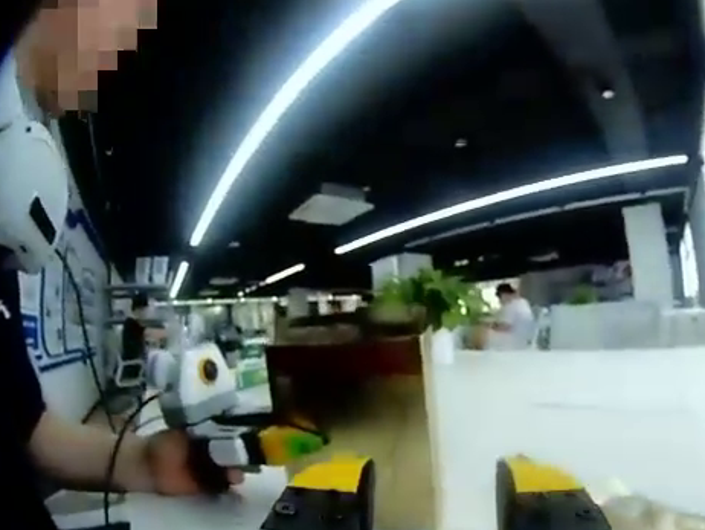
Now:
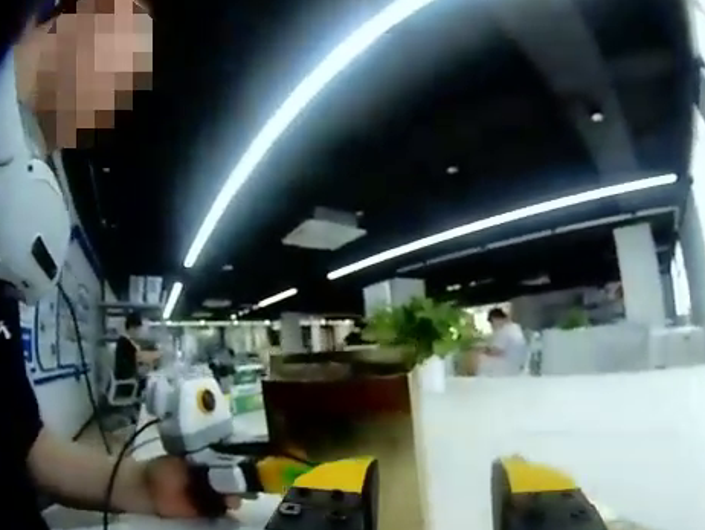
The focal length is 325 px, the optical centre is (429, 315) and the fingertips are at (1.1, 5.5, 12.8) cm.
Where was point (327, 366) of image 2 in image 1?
[335, 329]
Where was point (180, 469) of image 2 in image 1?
[181, 443]
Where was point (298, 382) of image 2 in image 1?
[304, 346]
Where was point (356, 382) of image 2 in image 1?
[366, 344]
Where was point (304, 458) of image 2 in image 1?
[309, 428]
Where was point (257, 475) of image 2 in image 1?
[259, 446]
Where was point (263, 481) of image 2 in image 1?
[266, 453]
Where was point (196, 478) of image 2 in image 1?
[196, 451]
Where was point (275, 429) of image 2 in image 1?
[281, 400]
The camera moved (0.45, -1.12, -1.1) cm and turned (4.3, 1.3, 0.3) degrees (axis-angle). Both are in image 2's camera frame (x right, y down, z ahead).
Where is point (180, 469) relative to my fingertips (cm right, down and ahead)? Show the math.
Same point in image 1: (181, 443)
Lens distortion: too large to triangulate
Depth ≈ 20.7 cm
Right of the camera ≈ -23.0 cm
Down from the camera ≈ 14.2 cm
From the fingertips = (right, down, depth) − fingertips = (-23.0, 14.2, 20.7) − (1.1, 5.5, 12.8) = (-24.1, 8.7, 7.9) cm
Between the fingers? no
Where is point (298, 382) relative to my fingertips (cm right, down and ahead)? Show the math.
Same point in image 1: (304, 346)
Lens distortion: too large to triangulate
Depth ≈ 23.0 cm
Right of the camera ≈ -10.0 cm
Down from the camera ≈ 5.1 cm
From the fingertips = (right, down, depth) − fingertips = (-10.0, 5.1, 23.0) − (1.1, 5.5, 12.8) = (-11.1, -0.4, 10.2) cm
Between the fingers? no
